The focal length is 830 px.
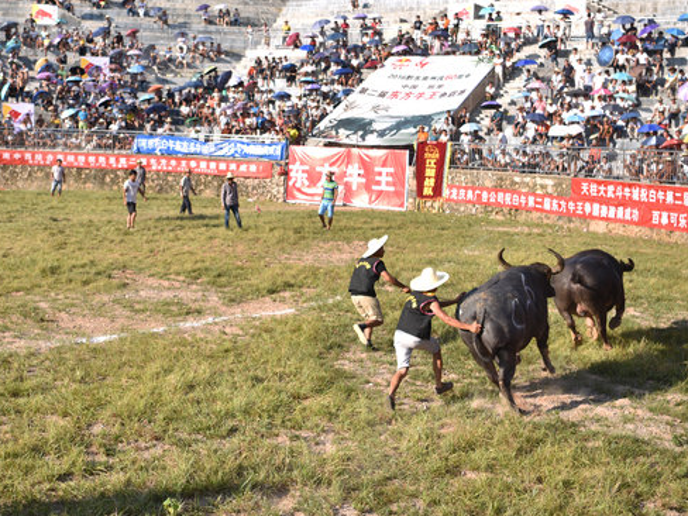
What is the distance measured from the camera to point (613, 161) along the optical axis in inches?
975

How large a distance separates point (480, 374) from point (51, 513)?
5.63 meters

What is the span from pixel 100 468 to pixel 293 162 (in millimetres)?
23198

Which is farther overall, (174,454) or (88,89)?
(88,89)

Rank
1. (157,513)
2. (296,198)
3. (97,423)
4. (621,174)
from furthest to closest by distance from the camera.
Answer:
(296,198)
(621,174)
(97,423)
(157,513)

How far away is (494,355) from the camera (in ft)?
29.8

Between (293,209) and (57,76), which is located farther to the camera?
(57,76)

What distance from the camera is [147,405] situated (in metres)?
8.77

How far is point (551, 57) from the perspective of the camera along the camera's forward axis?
3789cm

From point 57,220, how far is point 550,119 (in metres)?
18.4

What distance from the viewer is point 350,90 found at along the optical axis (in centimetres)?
3873

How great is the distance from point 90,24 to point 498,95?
2507 cm

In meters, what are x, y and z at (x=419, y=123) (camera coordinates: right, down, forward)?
(3.02, -5.46, 33.77)

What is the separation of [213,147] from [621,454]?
26.4m

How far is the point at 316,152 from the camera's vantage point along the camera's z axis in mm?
29578

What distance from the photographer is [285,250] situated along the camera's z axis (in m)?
19.3

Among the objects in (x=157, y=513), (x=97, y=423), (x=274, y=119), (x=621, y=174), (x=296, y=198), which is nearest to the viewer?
(x=157, y=513)

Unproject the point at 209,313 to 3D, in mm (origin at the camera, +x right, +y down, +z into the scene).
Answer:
(-2138, 879, 13123)

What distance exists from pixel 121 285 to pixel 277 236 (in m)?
6.78

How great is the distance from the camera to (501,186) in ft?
89.5

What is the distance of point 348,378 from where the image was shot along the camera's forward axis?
10.2m

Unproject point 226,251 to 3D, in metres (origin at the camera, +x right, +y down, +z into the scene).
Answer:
(-2.67, -0.15, 18.72)
